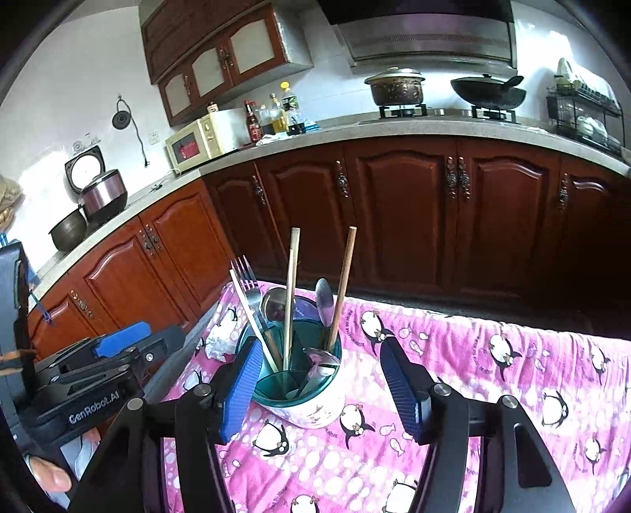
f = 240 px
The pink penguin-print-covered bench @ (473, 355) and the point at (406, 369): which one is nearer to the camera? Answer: The point at (406, 369)
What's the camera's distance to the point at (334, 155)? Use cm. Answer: 80.6 centimeters
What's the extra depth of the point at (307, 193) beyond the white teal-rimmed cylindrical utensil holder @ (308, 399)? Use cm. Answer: 75.5 centimeters
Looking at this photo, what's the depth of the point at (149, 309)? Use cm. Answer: 96.5 centimeters
